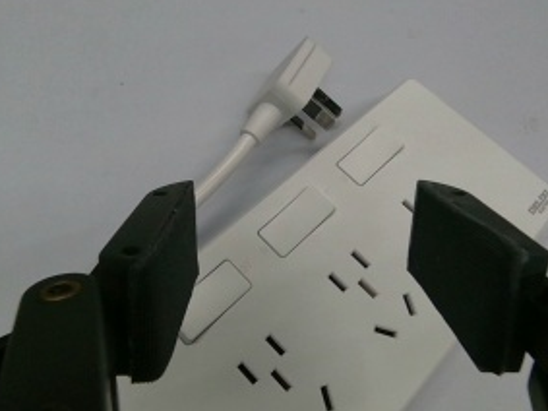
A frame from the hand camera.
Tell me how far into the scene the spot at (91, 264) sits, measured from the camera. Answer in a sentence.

It's 17.2 cm away.

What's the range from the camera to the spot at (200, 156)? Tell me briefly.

Close to 19.8 cm.

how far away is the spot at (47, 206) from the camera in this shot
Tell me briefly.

Roughly 18.1 cm.

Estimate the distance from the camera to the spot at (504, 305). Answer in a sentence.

It's roughly 7.6 cm from the lens.

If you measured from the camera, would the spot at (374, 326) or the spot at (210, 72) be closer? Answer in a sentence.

The spot at (374, 326) sits closer.

